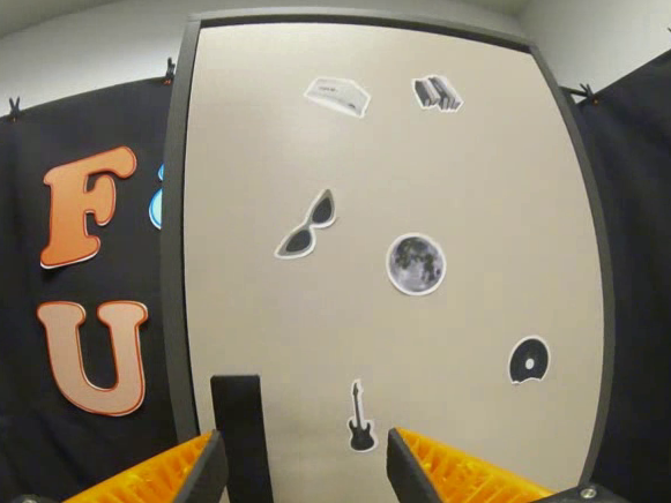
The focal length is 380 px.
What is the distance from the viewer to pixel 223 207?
10.06 inches

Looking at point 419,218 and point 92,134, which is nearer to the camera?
point 419,218

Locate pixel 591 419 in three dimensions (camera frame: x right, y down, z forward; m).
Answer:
(0.248, 0.174, 0.263)

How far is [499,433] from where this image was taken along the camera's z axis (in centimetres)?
25.0

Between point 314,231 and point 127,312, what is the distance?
66.7 cm

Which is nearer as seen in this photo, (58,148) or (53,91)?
(58,148)

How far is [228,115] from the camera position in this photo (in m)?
0.270

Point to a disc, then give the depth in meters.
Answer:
(528, 360), 0.264 meters

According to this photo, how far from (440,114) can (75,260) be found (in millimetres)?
853

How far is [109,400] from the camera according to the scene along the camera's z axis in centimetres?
68.5

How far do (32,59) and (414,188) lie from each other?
1825mm

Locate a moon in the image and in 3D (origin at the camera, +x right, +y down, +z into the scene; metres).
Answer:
(416, 264), at (0.058, 0.010, 0.266)

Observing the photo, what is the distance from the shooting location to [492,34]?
0.334 m

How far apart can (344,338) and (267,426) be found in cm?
8.9

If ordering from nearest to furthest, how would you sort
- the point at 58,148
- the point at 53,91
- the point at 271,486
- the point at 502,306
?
the point at 271,486, the point at 502,306, the point at 58,148, the point at 53,91

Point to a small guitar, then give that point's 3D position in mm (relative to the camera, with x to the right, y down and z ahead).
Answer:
(358, 425), at (18, 138, 238)

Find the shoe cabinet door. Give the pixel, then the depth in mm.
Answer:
[403,195], 275 mm

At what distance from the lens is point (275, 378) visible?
23.7 centimetres

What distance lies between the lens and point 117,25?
44.08 inches

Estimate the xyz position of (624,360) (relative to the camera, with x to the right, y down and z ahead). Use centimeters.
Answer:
(81.0, 32.0, 77.7)

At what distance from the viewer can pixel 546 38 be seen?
4.336 ft
